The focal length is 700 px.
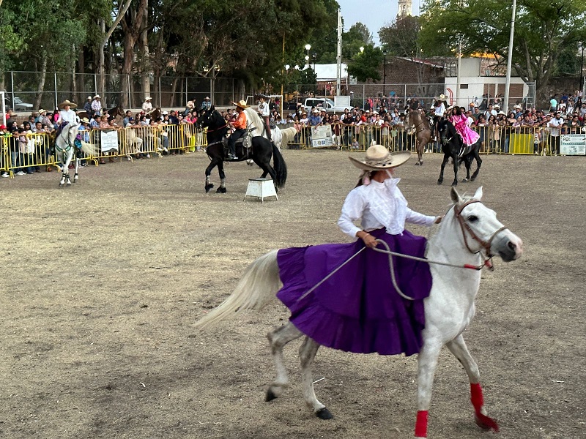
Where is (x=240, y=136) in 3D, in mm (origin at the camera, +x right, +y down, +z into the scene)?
(-1232, -1955, 16578)

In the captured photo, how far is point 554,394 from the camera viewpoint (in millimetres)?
5379

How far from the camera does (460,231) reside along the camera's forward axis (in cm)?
453

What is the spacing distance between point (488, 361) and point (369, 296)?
6.72ft

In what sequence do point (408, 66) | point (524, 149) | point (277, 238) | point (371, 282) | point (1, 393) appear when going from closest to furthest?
point (371, 282)
point (1, 393)
point (277, 238)
point (524, 149)
point (408, 66)

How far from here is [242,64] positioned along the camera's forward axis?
43250mm

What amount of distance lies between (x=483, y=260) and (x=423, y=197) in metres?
11.4

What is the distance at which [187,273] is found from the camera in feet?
29.6

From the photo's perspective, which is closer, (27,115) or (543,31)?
(27,115)

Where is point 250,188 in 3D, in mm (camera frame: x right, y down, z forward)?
(-913, -675, 15281)

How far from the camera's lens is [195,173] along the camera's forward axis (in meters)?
20.8

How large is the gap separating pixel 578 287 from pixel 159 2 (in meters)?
35.4

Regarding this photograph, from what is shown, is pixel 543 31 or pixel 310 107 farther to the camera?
pixel 543 31

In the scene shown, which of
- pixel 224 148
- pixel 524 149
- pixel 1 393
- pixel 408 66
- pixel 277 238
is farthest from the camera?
pixel 408 66

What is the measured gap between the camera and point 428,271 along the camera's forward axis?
179 inches

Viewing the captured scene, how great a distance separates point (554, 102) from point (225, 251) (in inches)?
1387

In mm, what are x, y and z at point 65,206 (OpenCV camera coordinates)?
(-4674, -263, 14484)

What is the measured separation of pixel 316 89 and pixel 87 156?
43070 millimetres

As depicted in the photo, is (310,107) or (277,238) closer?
(277,238)

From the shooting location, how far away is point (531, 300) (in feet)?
25.9

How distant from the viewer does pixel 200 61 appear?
42.6 m

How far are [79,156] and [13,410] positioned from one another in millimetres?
17635

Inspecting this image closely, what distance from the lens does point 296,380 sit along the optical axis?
571cm
